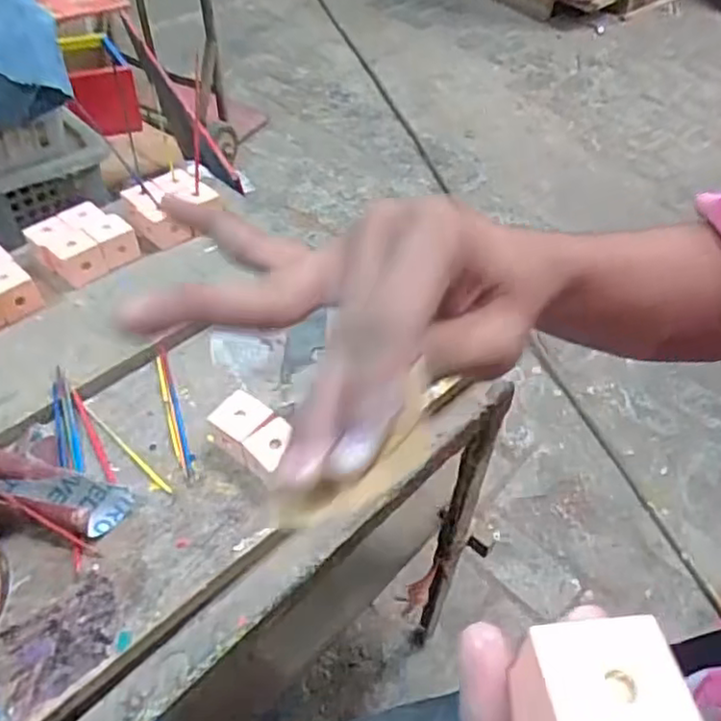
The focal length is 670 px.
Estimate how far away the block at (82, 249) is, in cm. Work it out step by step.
Endpoints: (42, 264), (127, 221)
Physical span: about 8.0 cm
Span in the image = sqrt((127 - 42)^2 + (264 - 221)^2) = 95 px
Distance = focal length * physical span / span in the image = 670 * 8.0 / 95 = 56.4 cm
